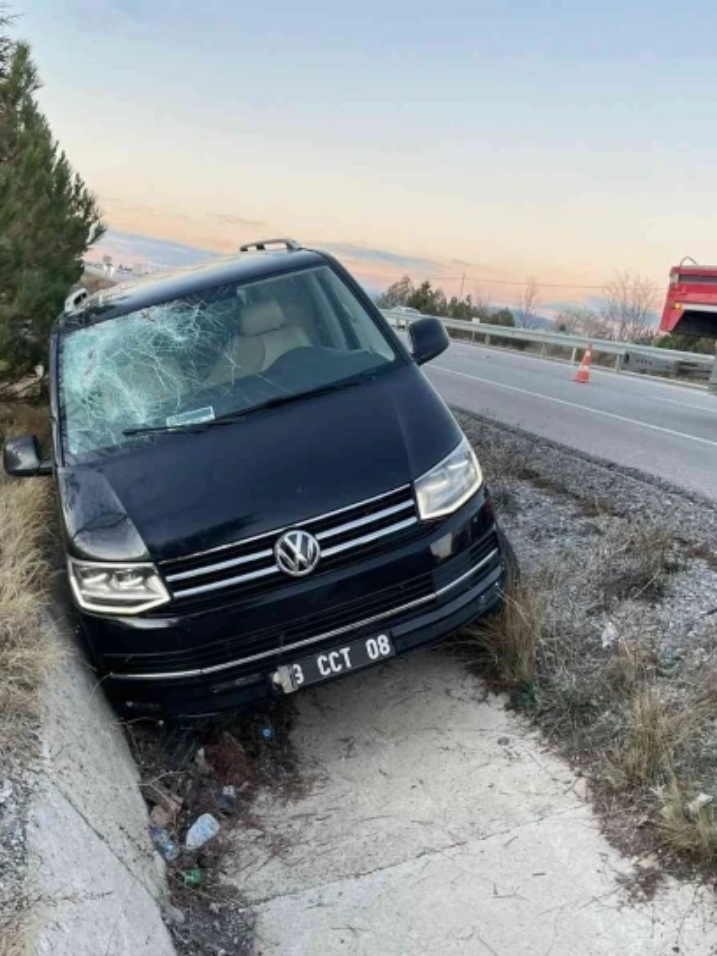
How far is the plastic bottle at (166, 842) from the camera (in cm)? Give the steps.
Endpoints: (150, 826), (176, 859)
Physical size ≈ 17.6 cm
Apparent size = √((176 - 150)² + (859 - 826)²) = 42 px
Focal length ≈ 840 px
Depth = focal length × physical size / apparent size = 840 × 17.6 / 42 = 352.0 cm
